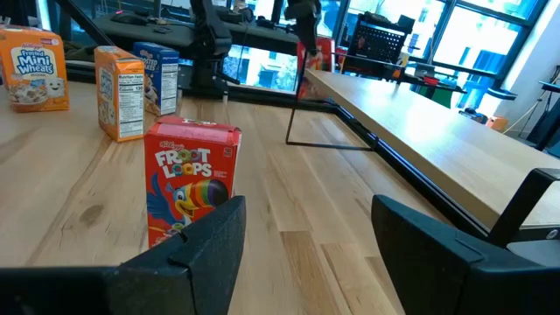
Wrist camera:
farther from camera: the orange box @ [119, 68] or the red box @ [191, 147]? The orange box.
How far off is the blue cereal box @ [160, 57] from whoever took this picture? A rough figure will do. 50 centimeters.
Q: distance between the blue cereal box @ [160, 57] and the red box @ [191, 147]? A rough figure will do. 35 centimeters.
